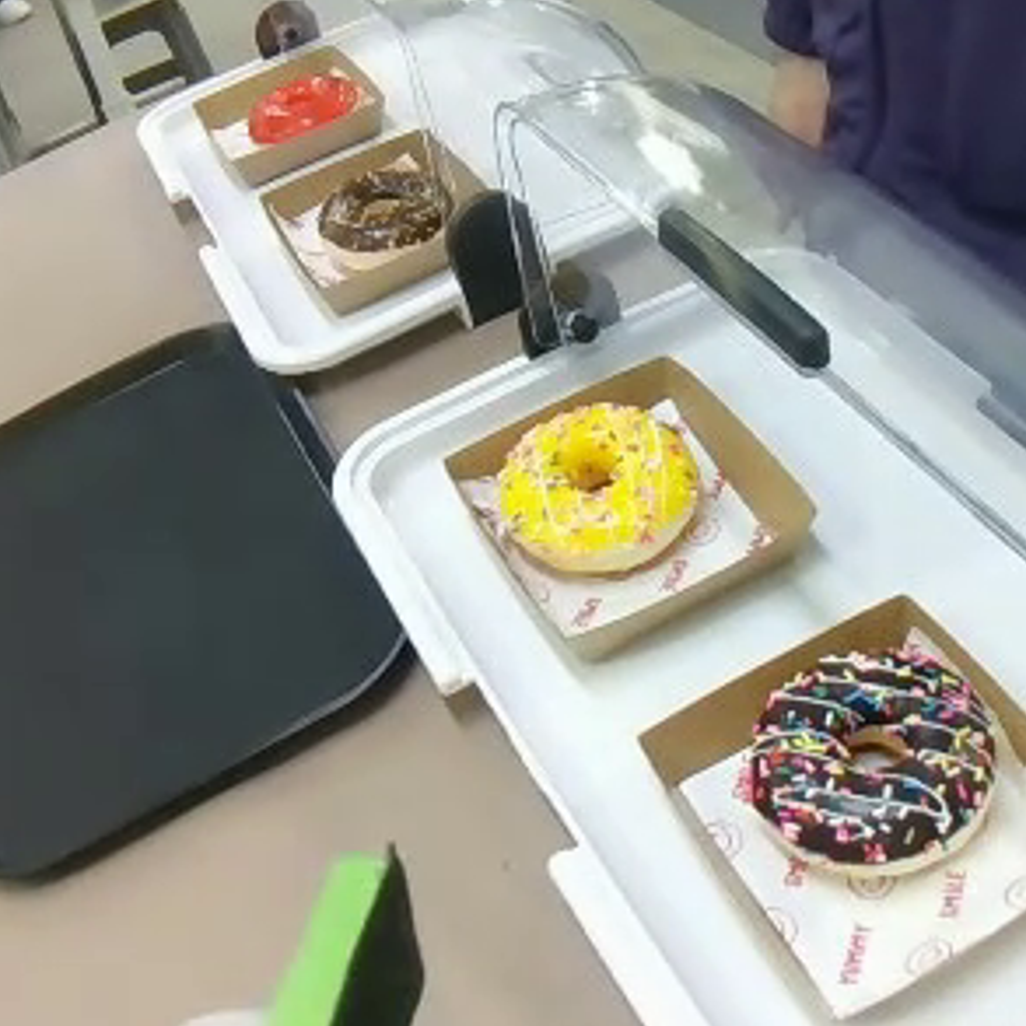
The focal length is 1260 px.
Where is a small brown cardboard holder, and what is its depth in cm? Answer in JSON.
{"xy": [754, 495], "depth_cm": 58.8}
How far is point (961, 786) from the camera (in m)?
0.442
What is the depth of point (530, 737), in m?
0.520
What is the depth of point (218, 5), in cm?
282.8
